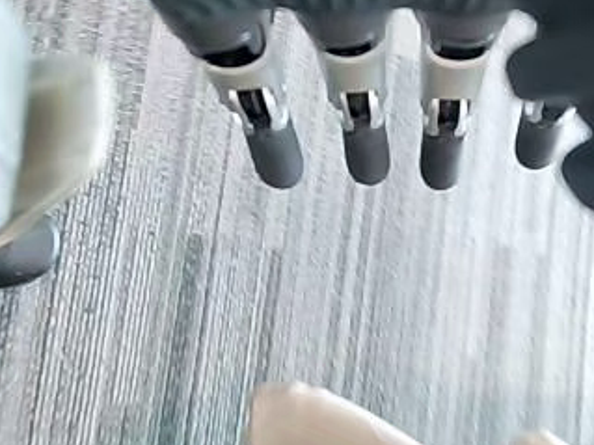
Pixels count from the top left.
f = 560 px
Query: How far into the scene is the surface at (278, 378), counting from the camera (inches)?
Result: approx. 19.9 in
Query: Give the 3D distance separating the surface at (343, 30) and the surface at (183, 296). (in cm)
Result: approx. 39.0 cm
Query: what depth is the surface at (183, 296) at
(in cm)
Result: approx. 47.5 cm
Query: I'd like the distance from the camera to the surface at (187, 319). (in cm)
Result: approx. 47.5 cm
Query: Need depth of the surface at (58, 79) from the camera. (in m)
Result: approx. 0.148 m
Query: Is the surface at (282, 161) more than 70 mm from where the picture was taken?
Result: yes
